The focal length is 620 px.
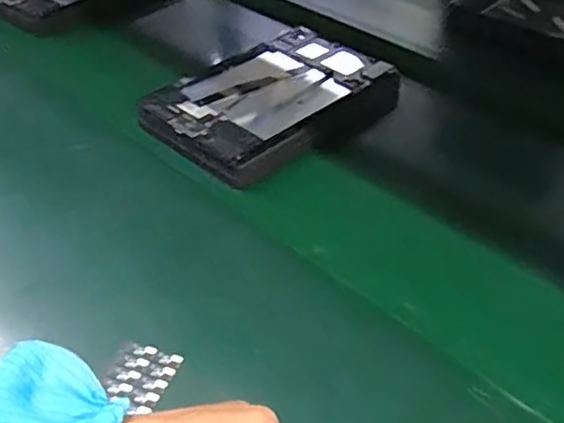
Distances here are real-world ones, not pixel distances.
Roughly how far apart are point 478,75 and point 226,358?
529 millimetres

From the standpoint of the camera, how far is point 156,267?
18.97 inches

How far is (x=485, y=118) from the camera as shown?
0.768 metres

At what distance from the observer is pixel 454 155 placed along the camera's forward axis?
80.3 cm

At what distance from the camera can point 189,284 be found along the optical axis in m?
0.468

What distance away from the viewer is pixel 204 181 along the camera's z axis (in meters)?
0.551

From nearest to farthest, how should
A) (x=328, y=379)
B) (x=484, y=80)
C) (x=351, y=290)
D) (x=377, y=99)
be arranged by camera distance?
(x=328, y=379) < (x=351, y=290) < (x=377, y=99) < (x=484, y=80)

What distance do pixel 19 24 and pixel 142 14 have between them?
0.161 metres

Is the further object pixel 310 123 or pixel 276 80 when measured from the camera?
pixel 276 80

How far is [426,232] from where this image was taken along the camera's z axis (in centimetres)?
50.6

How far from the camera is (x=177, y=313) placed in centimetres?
44.9

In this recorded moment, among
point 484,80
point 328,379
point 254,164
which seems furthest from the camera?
point 484,80

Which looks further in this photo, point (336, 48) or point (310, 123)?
point (336, 48)

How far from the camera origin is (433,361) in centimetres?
41.7

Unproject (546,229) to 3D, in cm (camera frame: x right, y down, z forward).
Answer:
(36.0, 2.5, 82.9)

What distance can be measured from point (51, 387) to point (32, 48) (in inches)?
24.51

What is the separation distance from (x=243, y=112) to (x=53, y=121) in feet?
0.625

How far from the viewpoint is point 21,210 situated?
0.537m

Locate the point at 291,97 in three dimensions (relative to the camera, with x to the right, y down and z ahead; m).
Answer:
(0.010, -0.117, 0.638)

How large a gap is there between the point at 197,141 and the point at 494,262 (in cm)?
27.9

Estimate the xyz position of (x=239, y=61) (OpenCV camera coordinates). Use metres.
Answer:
(-0.047, -0.165, 0.686)

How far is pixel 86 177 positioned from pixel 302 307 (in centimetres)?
24.3

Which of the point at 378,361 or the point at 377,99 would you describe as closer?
the point at 378,361
